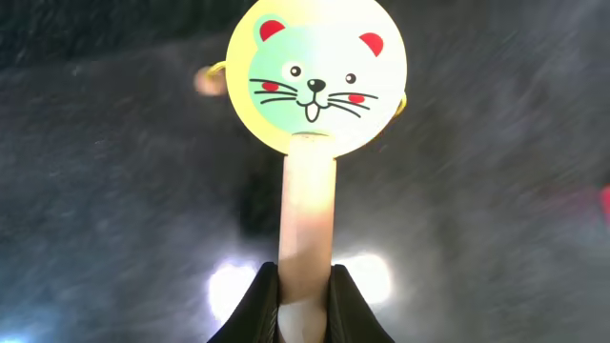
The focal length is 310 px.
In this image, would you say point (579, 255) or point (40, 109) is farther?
point (579, 255)

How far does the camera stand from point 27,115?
18.1 cm

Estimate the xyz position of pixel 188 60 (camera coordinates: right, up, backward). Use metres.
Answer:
(-0.071, 0.070, -0.192)

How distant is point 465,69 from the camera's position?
0.696ft

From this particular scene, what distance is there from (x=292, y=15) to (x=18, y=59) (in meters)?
0.20

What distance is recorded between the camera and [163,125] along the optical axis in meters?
0.19

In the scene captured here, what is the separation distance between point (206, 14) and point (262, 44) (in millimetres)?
140

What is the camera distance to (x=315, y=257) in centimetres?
8.4

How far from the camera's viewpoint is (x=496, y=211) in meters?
0.21

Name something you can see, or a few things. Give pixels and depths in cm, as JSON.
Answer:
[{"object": "pale wooden stick", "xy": [307, 204], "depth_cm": 8.5}, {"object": "round cat-face rattle", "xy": [316, 76], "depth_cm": 8.1}]

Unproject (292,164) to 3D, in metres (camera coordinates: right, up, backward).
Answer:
(-0.003, 0.003, -0.087)

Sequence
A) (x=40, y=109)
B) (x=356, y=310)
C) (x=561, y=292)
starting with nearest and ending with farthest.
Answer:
(x=356, y=310) < (x=40, y=109) < (x=561, y=292)

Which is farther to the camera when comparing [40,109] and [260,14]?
[40,109]

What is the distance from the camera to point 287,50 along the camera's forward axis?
0.264 ft

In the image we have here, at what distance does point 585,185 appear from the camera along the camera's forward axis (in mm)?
216

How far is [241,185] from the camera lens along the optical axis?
191 mm

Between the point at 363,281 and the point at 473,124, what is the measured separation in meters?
0.13

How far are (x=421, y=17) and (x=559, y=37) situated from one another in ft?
0.34
